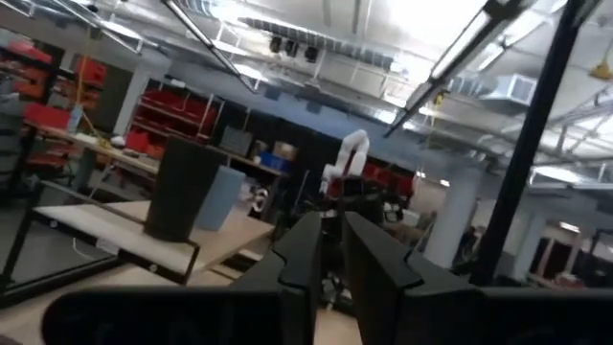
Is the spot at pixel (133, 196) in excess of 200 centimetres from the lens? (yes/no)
yes
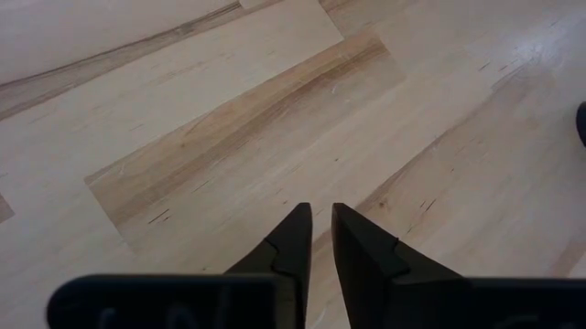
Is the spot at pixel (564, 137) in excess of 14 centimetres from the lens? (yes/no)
yes
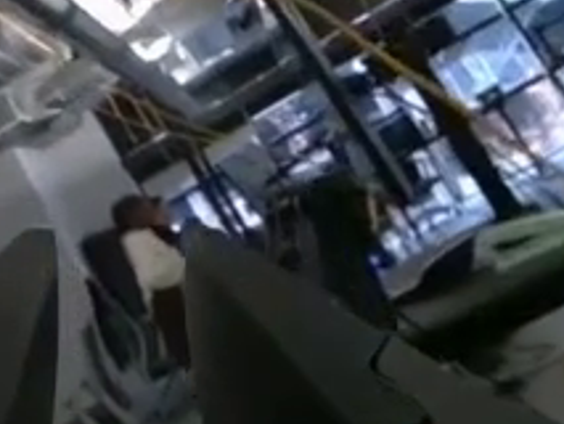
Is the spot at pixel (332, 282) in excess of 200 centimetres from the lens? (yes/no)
no
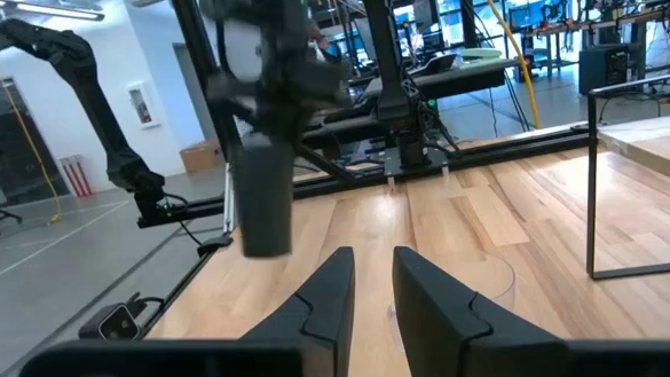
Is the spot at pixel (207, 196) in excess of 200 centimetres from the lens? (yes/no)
no
